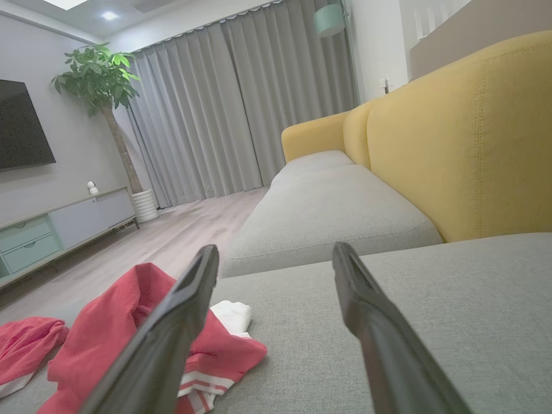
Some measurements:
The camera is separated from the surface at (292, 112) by 373 centimeters.
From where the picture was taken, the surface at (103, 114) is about 331 centimeters away.
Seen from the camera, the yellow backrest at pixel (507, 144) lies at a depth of 51 centimeters.
